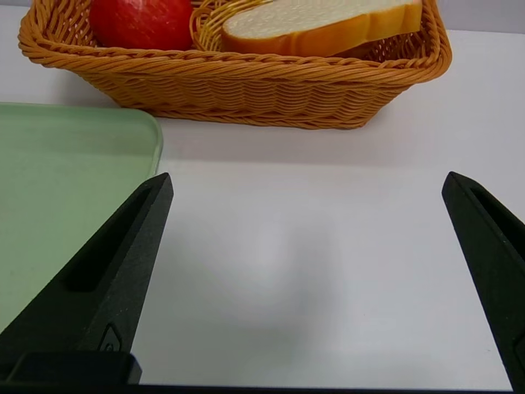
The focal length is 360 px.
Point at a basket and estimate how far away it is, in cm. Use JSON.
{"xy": [200, 83], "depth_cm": 25.8}
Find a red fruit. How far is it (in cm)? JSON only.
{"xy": [133, 23], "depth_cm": 26.2}
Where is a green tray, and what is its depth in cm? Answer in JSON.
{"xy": [35, 167], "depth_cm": 28.1}
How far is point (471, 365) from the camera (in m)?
0.217
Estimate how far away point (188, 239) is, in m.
0.256
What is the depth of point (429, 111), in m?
0.348
